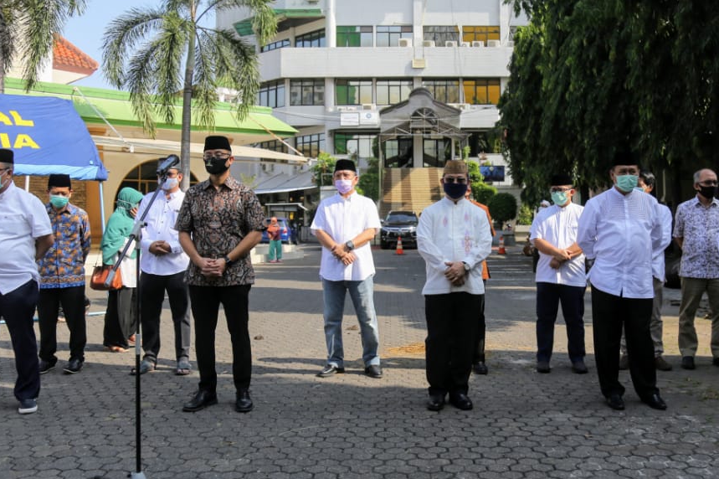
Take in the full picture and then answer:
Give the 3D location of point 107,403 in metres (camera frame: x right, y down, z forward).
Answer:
(-2.02, 1.31, 6.70)

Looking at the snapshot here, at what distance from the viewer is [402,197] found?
44.2 m

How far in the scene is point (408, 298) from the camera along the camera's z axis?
14.8 meters

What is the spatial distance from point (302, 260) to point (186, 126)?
739 centimetres

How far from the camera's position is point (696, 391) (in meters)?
6.68

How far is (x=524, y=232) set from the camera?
4504 centimetres

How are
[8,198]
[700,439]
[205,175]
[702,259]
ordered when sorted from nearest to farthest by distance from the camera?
1. [700,439]
2. [8,198]
3. [702,259]
4. [205,175]

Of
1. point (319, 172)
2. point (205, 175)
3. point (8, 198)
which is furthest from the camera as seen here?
point (319, 172)

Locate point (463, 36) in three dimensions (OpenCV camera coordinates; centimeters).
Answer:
(787, -1539, 5986)

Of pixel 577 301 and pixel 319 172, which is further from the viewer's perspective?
pixel 319 172

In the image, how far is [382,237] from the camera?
111ft

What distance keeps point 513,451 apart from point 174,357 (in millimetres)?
4835

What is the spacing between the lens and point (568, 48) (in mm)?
17512

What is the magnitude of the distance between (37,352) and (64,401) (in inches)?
22.5

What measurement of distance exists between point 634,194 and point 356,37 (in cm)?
5611

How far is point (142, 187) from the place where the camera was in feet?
111

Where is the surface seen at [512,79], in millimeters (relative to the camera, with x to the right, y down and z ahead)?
(5199, -5410, 26777)

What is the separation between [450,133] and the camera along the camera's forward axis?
153 ft

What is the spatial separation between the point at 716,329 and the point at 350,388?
3739 mm

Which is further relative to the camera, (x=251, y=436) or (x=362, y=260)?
(x=362, y=260)

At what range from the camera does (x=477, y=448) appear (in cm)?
519

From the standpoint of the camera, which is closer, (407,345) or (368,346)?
(368,346)

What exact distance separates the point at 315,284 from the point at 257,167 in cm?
4377
